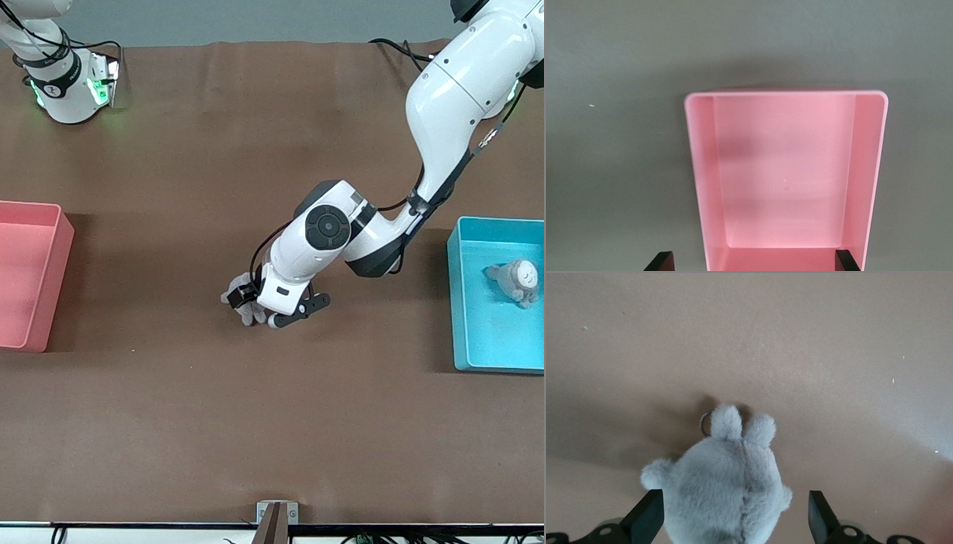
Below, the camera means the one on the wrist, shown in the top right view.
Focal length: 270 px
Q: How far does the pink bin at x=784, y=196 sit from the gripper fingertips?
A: The gap is 316mm.
